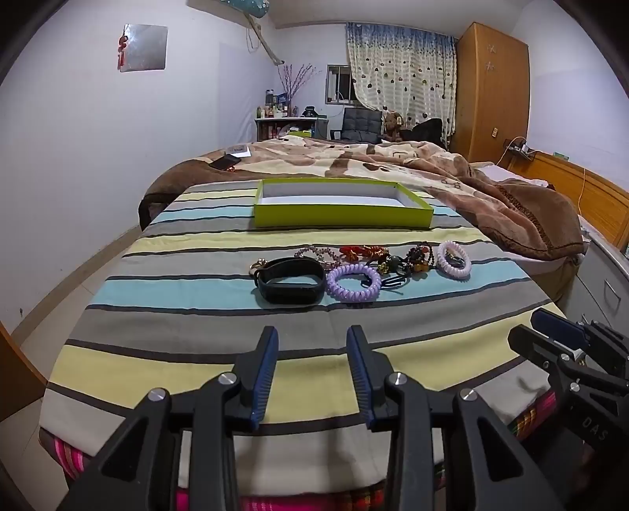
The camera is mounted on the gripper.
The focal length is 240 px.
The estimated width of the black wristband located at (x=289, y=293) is 6.8 cm.
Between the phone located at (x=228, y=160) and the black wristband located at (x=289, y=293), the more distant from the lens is the phone.
